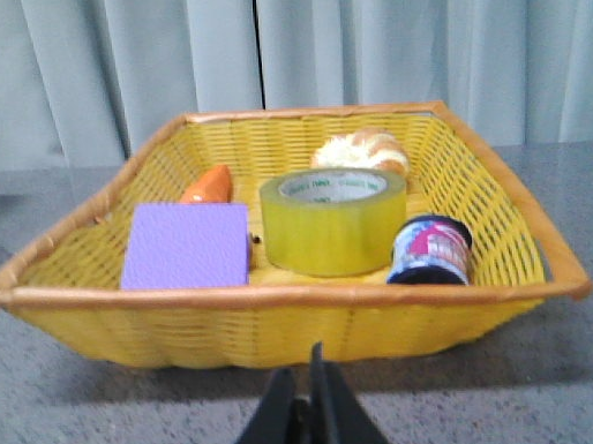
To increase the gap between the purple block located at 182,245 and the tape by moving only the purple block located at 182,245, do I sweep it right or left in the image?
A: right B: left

B

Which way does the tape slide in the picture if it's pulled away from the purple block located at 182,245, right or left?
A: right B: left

A

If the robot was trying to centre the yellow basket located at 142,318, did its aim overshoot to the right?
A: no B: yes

B

